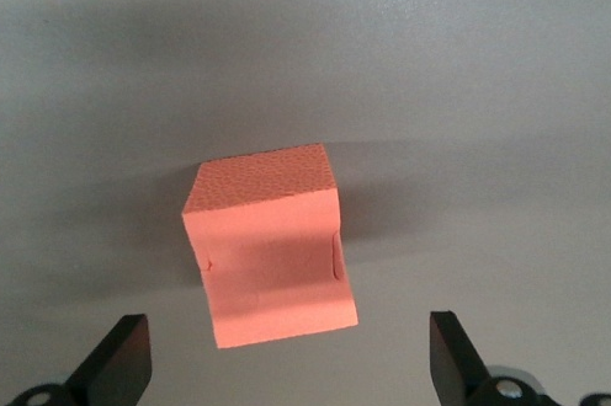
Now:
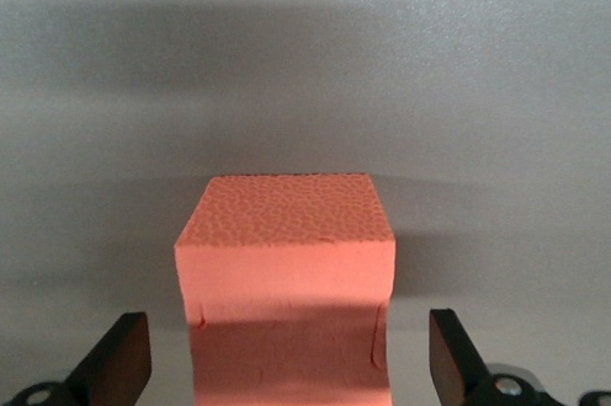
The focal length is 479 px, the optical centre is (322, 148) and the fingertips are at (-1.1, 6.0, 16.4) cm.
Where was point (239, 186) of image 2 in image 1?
[223, 166]
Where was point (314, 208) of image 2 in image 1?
[280, 174]
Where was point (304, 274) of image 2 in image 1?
[276, 220]
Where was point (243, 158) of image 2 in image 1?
[224, 142]
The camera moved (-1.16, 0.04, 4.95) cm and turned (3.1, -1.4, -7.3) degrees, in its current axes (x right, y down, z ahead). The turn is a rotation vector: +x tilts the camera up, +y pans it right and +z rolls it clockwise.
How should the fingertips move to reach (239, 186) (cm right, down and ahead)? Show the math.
In image 1: (223, 166)
Lens distortion: small
Without the rotation = (223, 166) rotated by (-3.1, 1.4, 7.3) degrees = (232, 180)
Shift in x = 232 - 239 = -7 px, too small to triangulate
Estimated depth ≈ 16.8 cm
Right of the camera = (x - centre x) * depth / focal length = (239 - 322) * 16.8 / 479 = -2.9 cm
Down from the camera = (y - centre y) * depth / focal length = (186 - 148) * 16.8 / 479 = 1.3 cm
From the fingertips = (right, down, depth) - fingertips = (-2.9, 1.3, 16.8) - (-1.1, 6.0, 16.4) = (-1.8, -4.7, 0.4) cm
If I closed now, would that point be between the fingertips? no
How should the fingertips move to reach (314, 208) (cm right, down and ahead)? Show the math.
In image 1: (280, 174)
Lens distortion: small
Without the rotation = (280, 174) rotated by (-3.1, 1.4, 7.3) degrees = (287, 195)
Shift in x = 287 - 314 = -27 px
Pixels from centre = 287 - 322 = -35 px
Depth = (focal length * move right - pixels from centre * move ahead) / shift = (479 * (-1.16) - (-35) * 4.95) / (-27) = (-555.64 - (-173.25)) / (-27) = -382.39 / (-27) = 14.2 cm
Right of the camera = (x - centre x) * depth / focal length = (314 - 322) * 14.2 / 479 = -0.2 cm
Down from the camera = (y - centre y) * depth / focal length = (208 - 148) * 14.2 / 479 = 1.8 cm
From the fingertips = (right, down, depth) - fingertips = (-0.2, 1.8, 14.2) - (-1.1, 6.0, 16.4) = (0.9, -4.2, -2.2) cm
If I closed now, would that point be between the fingertips? no
